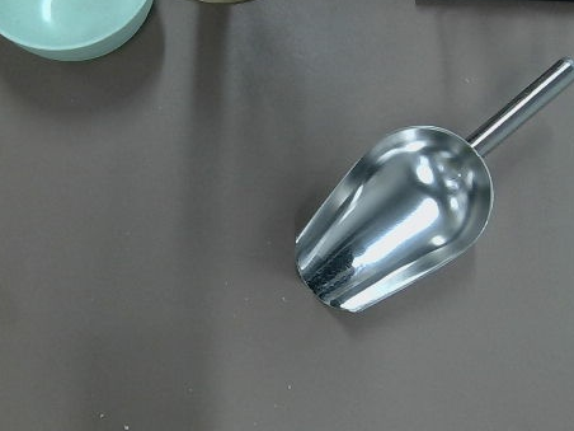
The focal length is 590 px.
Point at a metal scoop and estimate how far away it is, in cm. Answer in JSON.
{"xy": [410, 206], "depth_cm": 42.1}
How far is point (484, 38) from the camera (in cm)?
47.2
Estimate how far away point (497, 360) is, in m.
0.43
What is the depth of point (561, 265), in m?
0.44
